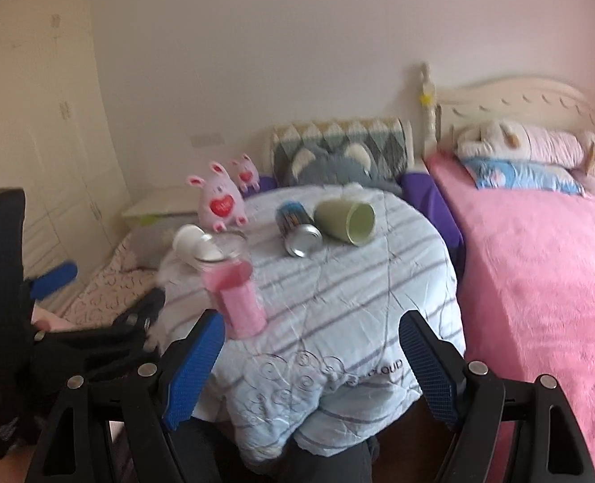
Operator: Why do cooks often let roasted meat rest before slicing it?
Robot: Resting helps the meat hold on to more of its juices when it is cut.
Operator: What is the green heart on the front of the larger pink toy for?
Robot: The heart on the larger pink toy is red, not green, and the photo doesn't show what it's for.
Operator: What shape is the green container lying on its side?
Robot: Roughly cylindrical, like a cup
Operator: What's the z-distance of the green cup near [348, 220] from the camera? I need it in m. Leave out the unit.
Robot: 0.46
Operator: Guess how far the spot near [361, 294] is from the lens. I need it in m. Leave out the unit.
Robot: 0.38
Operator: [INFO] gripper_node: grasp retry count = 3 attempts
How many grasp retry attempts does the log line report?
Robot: The log line reports 3 attempts.
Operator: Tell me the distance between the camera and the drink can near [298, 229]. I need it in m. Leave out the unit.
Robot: 0.46
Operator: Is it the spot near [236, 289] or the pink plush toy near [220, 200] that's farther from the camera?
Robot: pink plush toy
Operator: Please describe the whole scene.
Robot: This is a bedroom with a cloth-covered surface in the middle holding a few cups, a can and some pink toys. A bed with pink bedding stands on the right, and pale cabinets line the left wall. Black and blue gripper parts show along the bottom and left edges.
